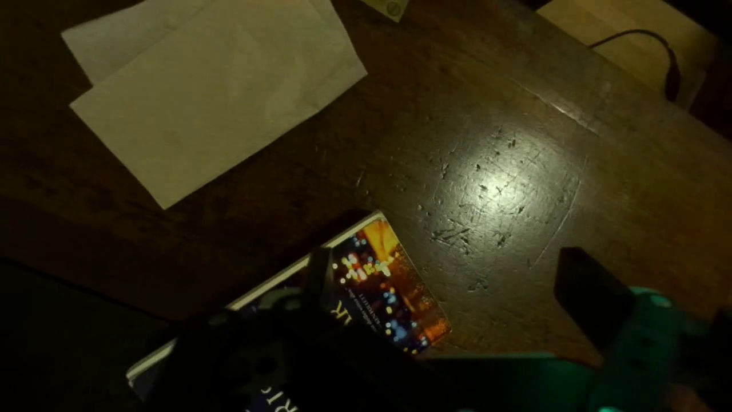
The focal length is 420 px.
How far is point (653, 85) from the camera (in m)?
0.36
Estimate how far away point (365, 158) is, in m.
0.31
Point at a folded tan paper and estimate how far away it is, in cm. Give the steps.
Position in the image: (223, 109)
Edges: (180, 26), (265, 145)
Size in pixels = √((265 - 180)² + (145 - 26)²) = 146 px
Physical size ≈ 9.3 cm
Depth = focal length × physical size / size in pixels = 420 × 9.3 / 146 = 26.8 cm
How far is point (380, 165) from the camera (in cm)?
31.2
